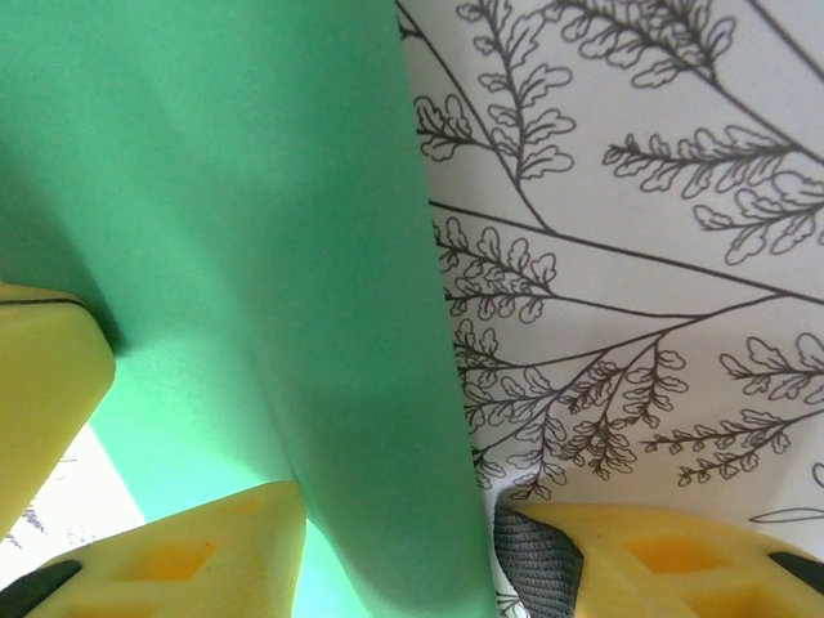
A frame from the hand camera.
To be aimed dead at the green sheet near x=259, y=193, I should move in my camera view up.
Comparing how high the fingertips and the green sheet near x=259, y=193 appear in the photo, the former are lower.
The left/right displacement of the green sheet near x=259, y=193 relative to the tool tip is 0.021 m left.
